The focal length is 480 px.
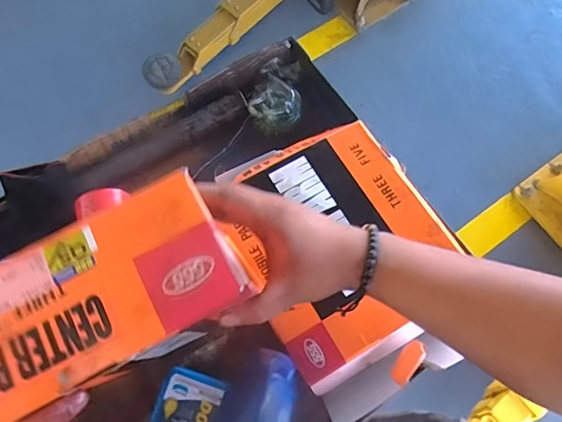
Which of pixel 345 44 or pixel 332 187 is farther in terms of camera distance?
pixel 345 44

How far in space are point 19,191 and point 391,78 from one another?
56.74 inches

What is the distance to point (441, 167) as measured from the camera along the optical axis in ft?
5.447

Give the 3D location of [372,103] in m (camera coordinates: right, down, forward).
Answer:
(0.333, -0.391, 1.748)

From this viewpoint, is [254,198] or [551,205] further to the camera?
[551,205]

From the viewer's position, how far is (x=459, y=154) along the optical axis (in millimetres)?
1640

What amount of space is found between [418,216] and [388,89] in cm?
129.6

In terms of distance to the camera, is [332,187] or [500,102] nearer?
[332,187]

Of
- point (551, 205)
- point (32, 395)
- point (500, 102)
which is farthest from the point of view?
point (500, 102)

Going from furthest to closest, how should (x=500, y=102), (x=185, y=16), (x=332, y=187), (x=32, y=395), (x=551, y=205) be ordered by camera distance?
(x=185, y=16) → (x=500, y=102) → (x=551, y=205) → (x=332, y=187) → (x=32, y=395)

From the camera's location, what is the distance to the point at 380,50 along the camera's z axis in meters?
1.727

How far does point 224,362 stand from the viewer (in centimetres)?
54.0

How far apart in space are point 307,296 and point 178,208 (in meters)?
0.132

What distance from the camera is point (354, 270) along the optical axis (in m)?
0.365

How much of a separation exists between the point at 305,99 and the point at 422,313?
415 millimetres

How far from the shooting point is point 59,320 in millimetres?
261

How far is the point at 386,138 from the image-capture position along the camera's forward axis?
1.747m

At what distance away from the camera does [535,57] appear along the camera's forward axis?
5.326 ft

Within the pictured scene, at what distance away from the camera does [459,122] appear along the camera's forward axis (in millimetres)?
1645

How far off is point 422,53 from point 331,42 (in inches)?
13.04

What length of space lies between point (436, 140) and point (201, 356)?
1355mm

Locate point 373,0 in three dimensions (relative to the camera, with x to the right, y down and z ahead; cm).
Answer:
(32.7, -74.0, 168.5)

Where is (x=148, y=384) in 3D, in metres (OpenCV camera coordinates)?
(-0.154, 0.202, 0.557)
